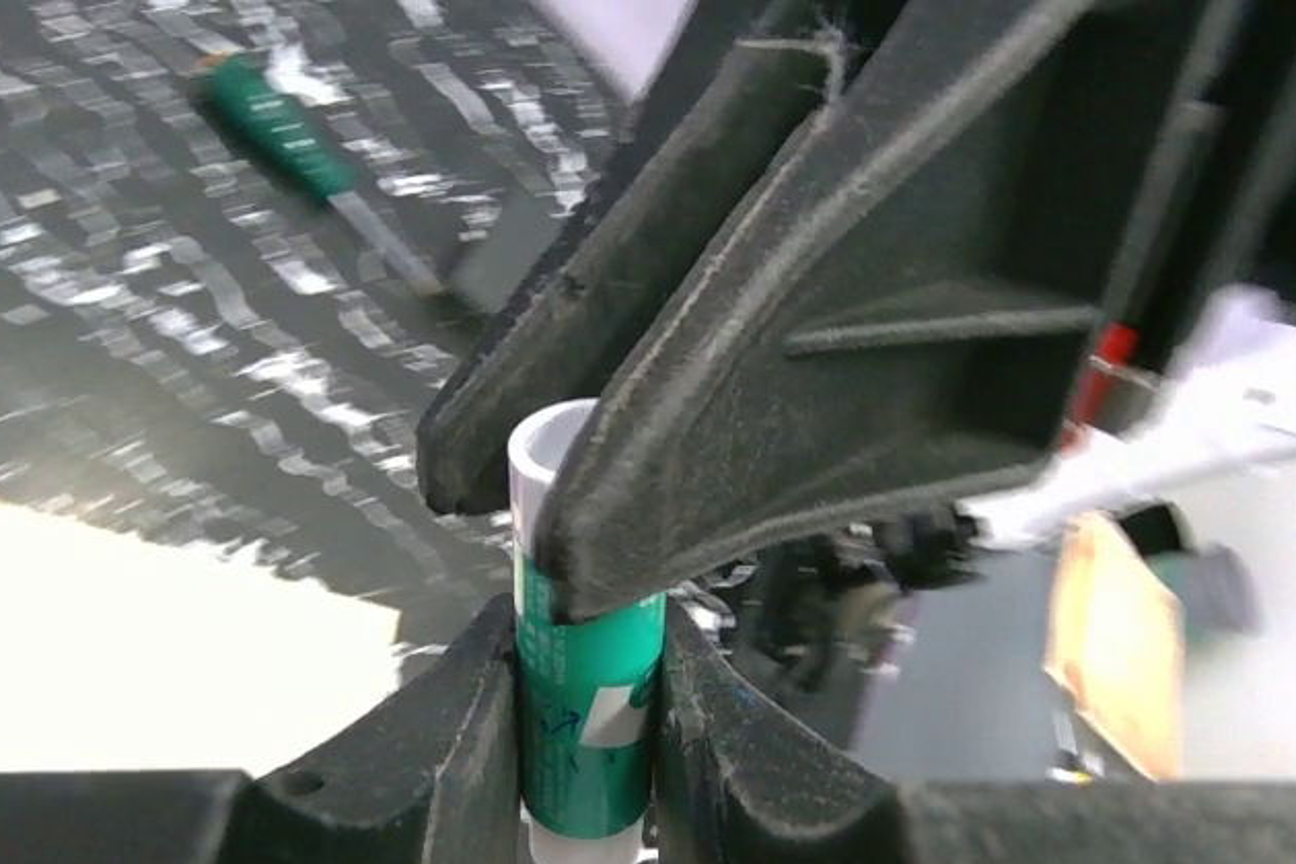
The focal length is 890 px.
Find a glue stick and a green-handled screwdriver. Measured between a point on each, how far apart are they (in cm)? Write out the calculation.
Glue stick: at (589, 663), depth ≈ 10.8 cm
Green-handled screwdriver: at (262, 112), depth ≈ 45.9 cm
Gap in the image plane ≈ 28.3 cm
Depth gap = 45.9 - 10.8 = 35.1 cm
Distance = √(gap in the image plane² + depth gap²) = √(28.3² + 35.1²) = 45.1 cm
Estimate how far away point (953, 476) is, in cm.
12.2
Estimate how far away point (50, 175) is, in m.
0.403
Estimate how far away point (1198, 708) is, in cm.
244.7
